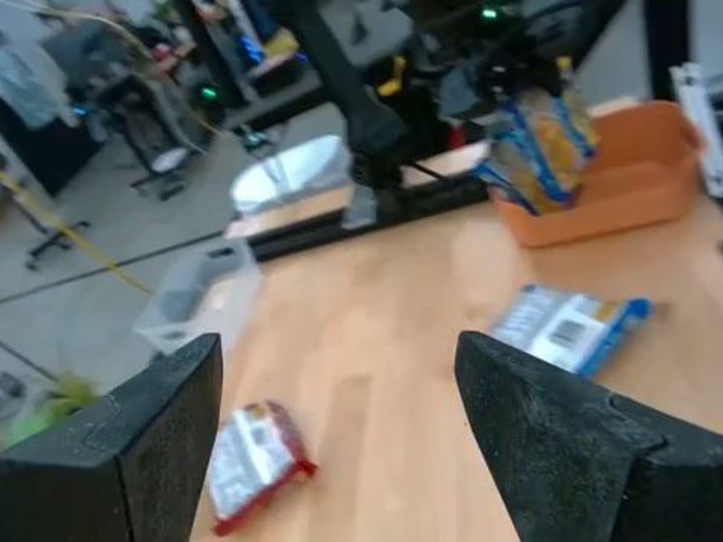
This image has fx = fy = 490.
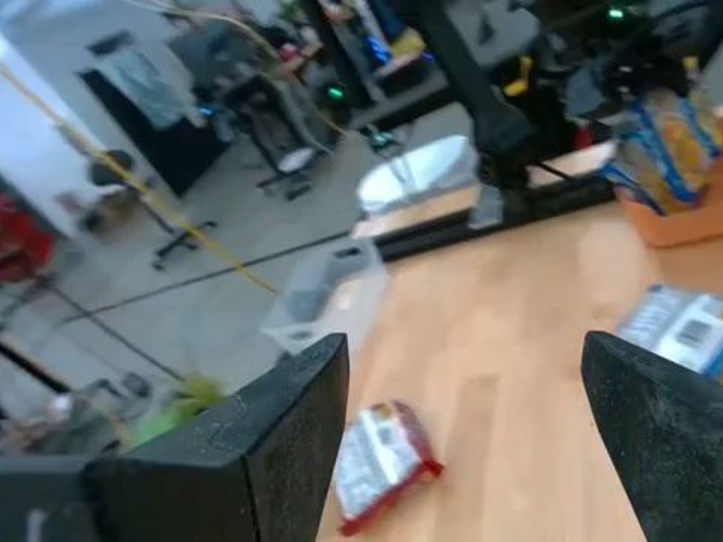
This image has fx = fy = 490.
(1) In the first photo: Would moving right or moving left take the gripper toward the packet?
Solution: right
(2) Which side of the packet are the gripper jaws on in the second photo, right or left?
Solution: left
